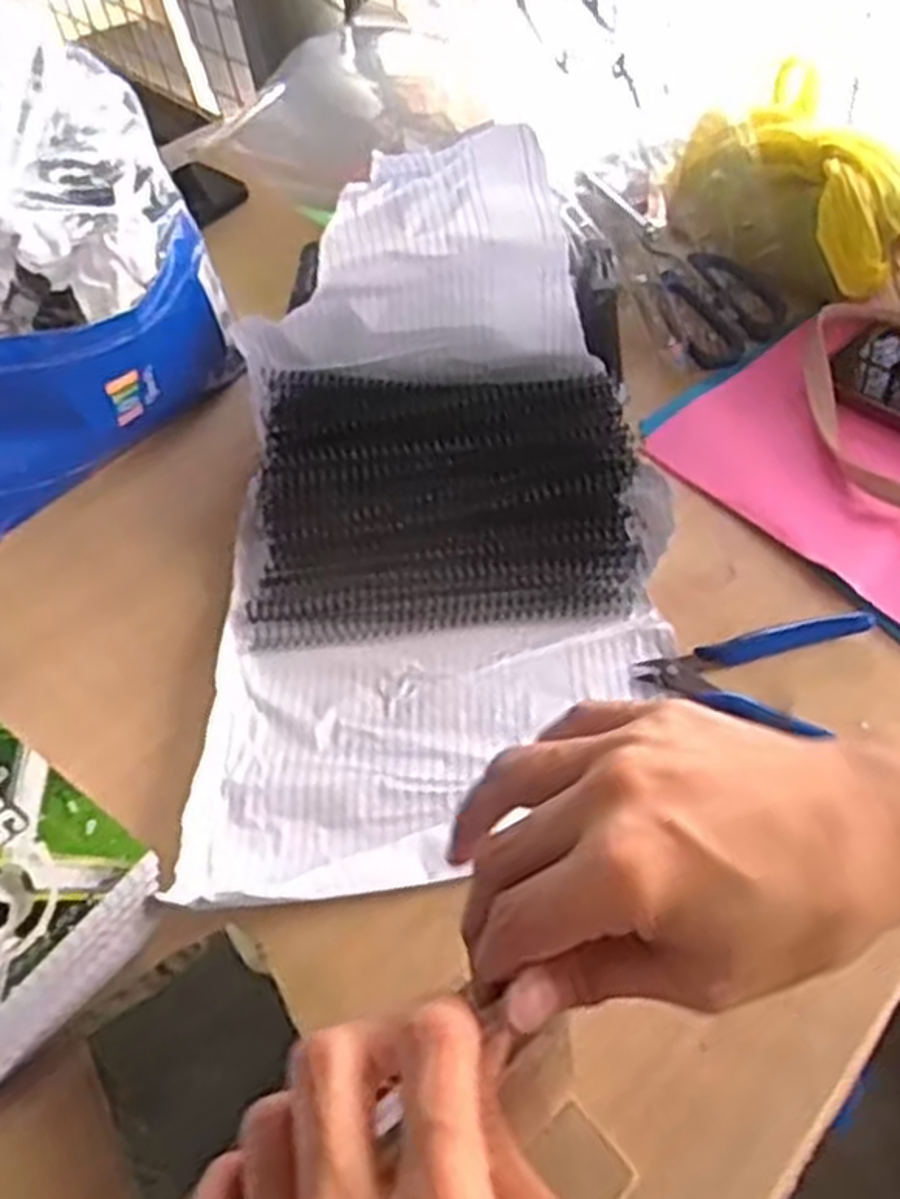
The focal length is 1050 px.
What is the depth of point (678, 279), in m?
0.739
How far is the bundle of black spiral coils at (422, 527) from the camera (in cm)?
62.0
